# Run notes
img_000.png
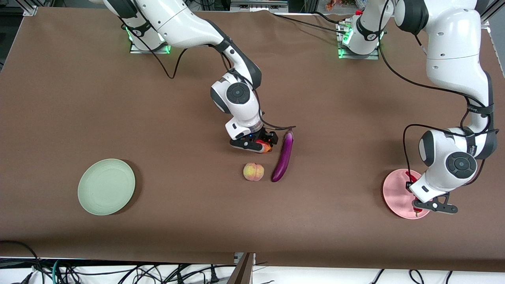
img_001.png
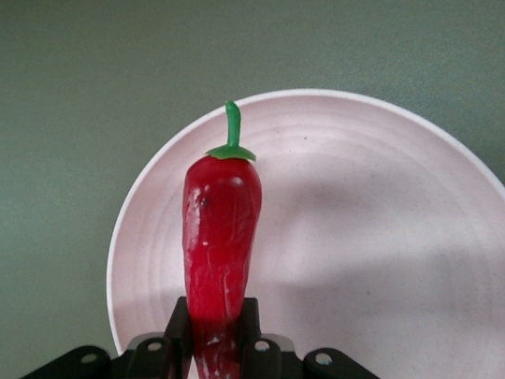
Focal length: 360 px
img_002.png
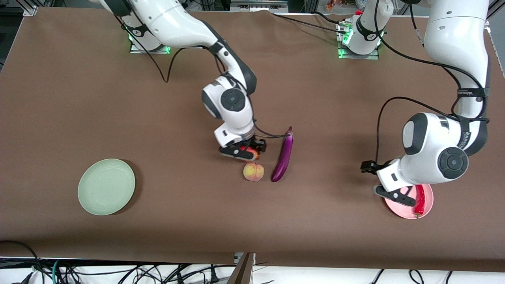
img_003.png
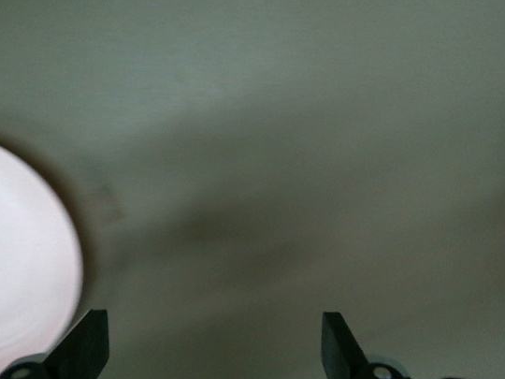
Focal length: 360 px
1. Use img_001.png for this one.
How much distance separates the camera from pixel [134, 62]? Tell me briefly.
Depth: 7.9 in.
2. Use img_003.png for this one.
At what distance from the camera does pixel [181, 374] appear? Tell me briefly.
Looks like 12.3 in.
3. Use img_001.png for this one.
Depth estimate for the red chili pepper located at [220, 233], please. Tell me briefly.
Looks like 5.0 in.
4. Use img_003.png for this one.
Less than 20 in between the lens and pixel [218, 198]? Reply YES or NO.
YES
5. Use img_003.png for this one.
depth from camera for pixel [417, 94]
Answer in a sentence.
It's roughly 11.5 in from the lens.
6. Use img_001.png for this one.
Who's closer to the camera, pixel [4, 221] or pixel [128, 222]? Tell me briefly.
Pixel [128, 222].
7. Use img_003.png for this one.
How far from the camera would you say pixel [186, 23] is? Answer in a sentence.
It's about 10.1 in away.
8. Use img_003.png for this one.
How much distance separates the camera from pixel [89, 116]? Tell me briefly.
Roughly 10.3 in.
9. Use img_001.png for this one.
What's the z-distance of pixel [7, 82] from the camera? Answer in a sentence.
I'd estimate 8.7 in.
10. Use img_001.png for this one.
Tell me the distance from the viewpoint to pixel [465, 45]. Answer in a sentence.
It's roughly 6.4 in from the lens.
